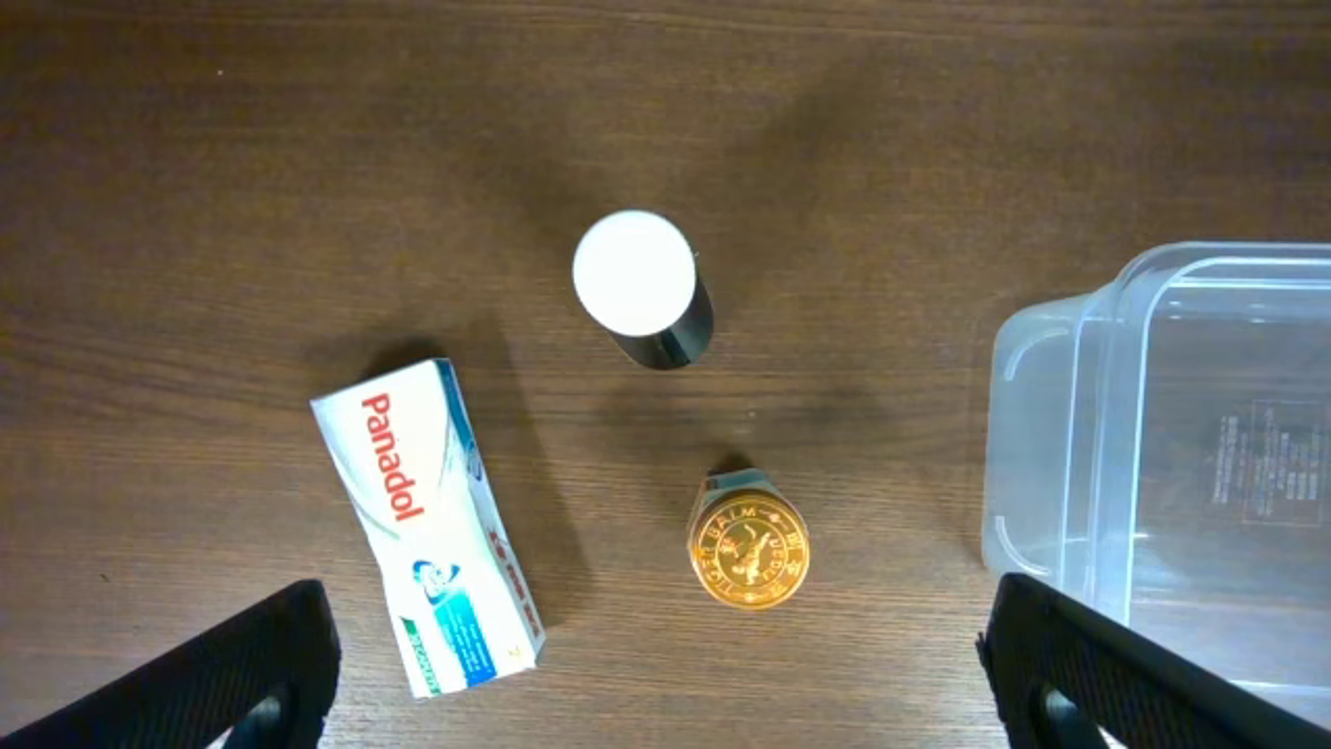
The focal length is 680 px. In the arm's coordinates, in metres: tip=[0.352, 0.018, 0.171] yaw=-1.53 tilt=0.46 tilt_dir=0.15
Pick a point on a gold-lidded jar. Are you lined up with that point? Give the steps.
Gold-lidded jar: pixel (745, 529)
Where the gripper would land: (686, 459)
Gap right in the picture: about 0.020 m
Gap up in the picture: about -0.016 m
Picture right, in the arm's axes = (cos(yaw), sin(yaw)) = (cos(-1.53), sin(-1.53)) = (0.041, -0.999)
Picture up, in the arm's axes = (-sin(yaw), cos(yaw)) = (0.999, 0.041)
Move = gap right * picture right + gap up * picture up = 0.020 * (0.041, -0.999) + (-0.016) * (0.999, 0.041) = (-0.015, -0.021) m
Goal = tip + move = (0.352, 0.018) + (-0.015, -0.021) = (0.337, -0.003) m
Length of the move = sqrt((-0.015)^2 + (-0.021)^2) = 0.026 m
Lined up (within 0.02 m)? 0.026 >= 0.02, so no
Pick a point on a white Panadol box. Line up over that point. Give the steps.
White Panadol box: pixel (396, 427)
Where the gripper would land: (686, 459)
Gap right in the picture: about -0.108 m
Gap up in the picture: about 0.013 m
Picture right, in the arm's axes = (cos(yaw), sin(yaw)) = (cos(-1.53), sin(-1.53)) = (0.041, -0.999)
Picture up, in the arm's axes = (-sin(yaw), cos(yaw)) = (0.999, 0.041)
Move = gap right * picture right + gap up * picture up = -0.108 * (0.041, -0.999) + 0.013 * (0.999, 0.041) = (0.009, 0.108) m
Goal = tip + move = (0.352, 0.018) + (0.009, 0.108) = (0.361, 0.126) m
Length of the move = sqrt(0.009^2 + 0.108^2) = 0.108 m
Lined up already (within 0.02 m)? 0.108 >= 0.02, so no
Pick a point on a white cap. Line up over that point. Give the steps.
White cap: pixel (635, 271)
Where the gripper would land: (686, 459)
Gap right in the picture: about -0.012 m
Gap up in the picture: about 0.060 m
Picture right, in the arm's axes = (cos(yaw), sin(yaw)) = (cos(-1.53), sin(-1.53)) = (0.041, -0.999)
Picture up, in the arm's axes = (-sin(yaw), cos(yaw)) = (0.999, 0.041)
Move = gap right * picture right + gap up * picture up = -0.012 * (0.041, -0.999) + 0.060 * (0.999, 0.041) = (0.059, 0.014) m
Goal = tip + move = (0.352, 0.018) + (0.059, 0.014) = (0.411, 0.032) m
Length of the move = sqrt(0.059^2 + 0.014^2) = 0.061 m
Lined up already (within 0.02 m)? 0.061 >= 0.02, so no
